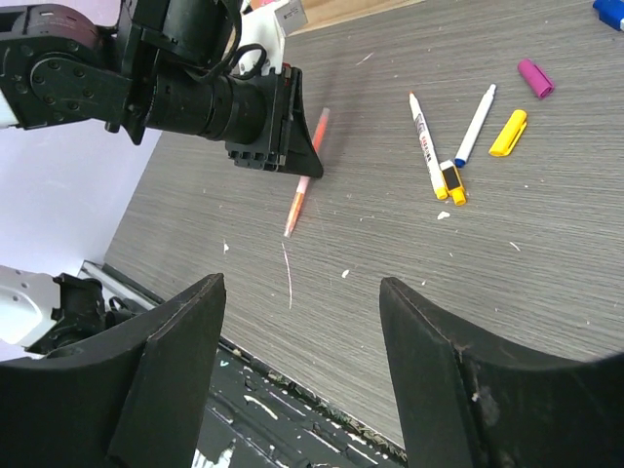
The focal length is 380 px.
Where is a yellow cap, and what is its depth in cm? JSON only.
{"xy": [508, 133], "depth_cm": 31.7}
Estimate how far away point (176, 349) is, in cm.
9.8
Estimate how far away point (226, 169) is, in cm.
55.9
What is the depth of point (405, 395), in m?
0.113
